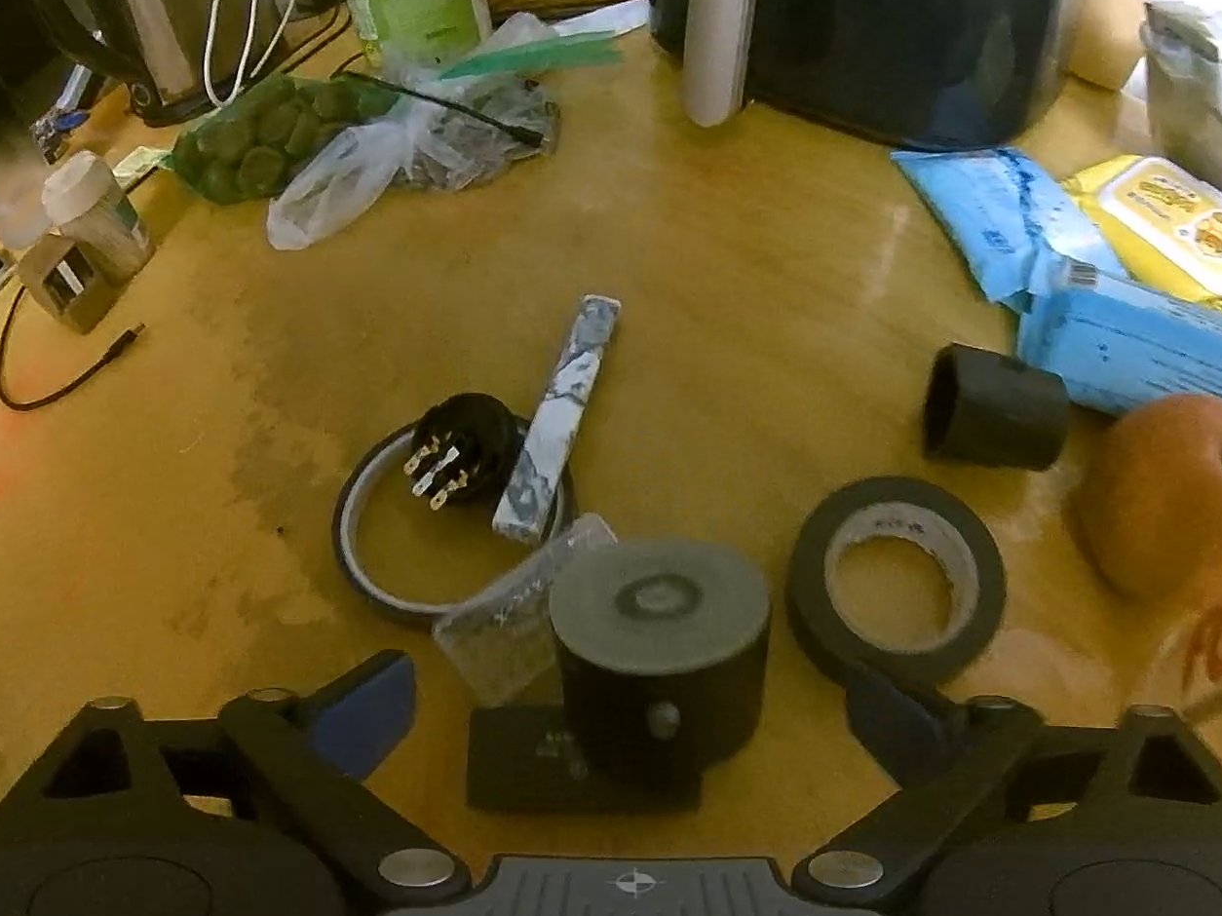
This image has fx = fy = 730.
Between the grey round disc seen at (651,609) and the black tape roll seen at (916,513), which is at greater depth? -> The black tape roll
Does the grey round disc seen at (651,609) fit in 3.2 in of space side to side? -> Yep
What's the range from the camera to the apple seen at (1176,508) (inches)? -> Approx. 7.3 in
how far away is the apple seen at (1176,508) from the black tape roll seen at (916,513)
Report lengths in inches. -> Approx. 3.6 in
